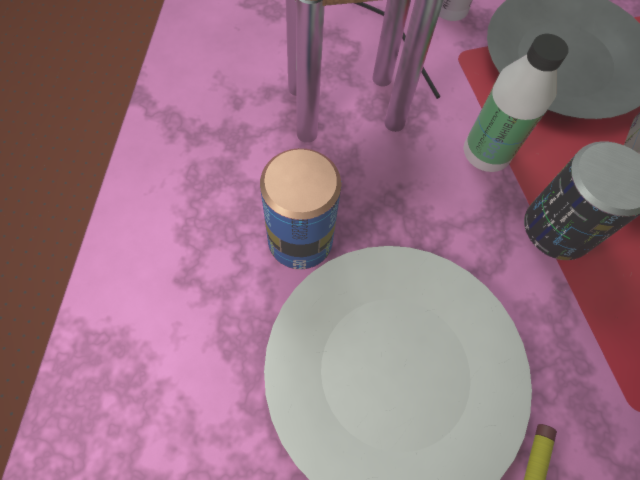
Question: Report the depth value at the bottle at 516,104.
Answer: 462 mm

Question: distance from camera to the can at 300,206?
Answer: 399 mm

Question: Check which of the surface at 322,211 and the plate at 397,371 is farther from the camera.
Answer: the plate at 397,371

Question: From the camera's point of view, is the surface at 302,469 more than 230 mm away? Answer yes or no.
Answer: yes

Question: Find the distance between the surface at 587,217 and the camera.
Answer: 441 mm

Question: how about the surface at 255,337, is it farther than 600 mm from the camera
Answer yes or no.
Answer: no

